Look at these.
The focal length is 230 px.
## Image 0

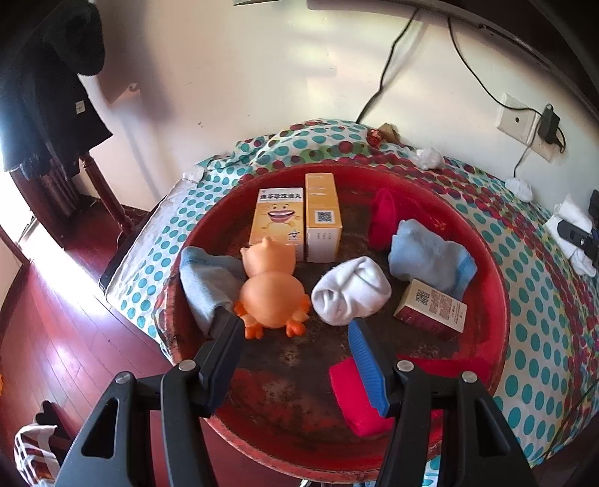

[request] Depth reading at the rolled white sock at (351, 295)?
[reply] approx. 6.4 inches
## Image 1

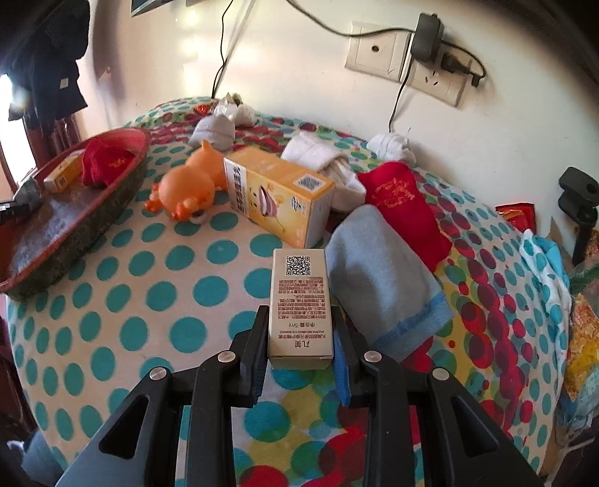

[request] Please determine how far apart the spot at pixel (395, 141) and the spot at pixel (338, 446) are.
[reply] approx. 12.6 inches
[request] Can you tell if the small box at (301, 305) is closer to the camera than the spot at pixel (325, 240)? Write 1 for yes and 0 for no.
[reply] 1
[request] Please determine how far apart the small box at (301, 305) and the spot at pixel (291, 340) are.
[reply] approx. 0.7 inches
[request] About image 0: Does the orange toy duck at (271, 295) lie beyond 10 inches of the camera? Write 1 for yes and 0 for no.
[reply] 0
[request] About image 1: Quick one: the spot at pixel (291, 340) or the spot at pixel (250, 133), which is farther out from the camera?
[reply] the spot at pixel (250, 133)
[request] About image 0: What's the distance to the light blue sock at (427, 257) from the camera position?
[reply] approx. 6.9 inches
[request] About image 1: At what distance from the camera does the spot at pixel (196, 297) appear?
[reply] approx. 5.6 inches
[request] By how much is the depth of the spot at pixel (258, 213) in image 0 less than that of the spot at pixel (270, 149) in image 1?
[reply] 1.7 inches
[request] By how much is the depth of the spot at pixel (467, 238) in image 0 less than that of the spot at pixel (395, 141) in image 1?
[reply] 1.7 inches
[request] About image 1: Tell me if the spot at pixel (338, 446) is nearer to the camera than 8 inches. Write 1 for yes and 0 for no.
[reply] 1
